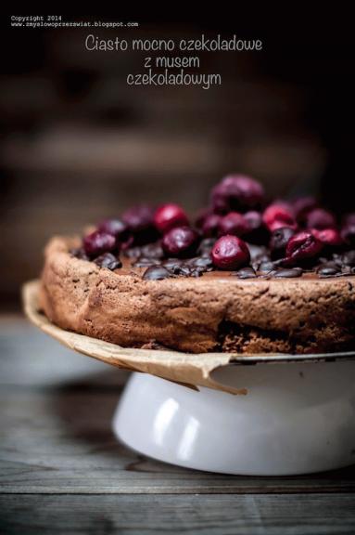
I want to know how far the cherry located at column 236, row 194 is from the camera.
0.552 meters.

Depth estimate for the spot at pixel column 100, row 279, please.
0.501 meters.

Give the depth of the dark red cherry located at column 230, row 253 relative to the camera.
0.493 meters.

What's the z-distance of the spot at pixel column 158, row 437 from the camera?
0.517 meters.

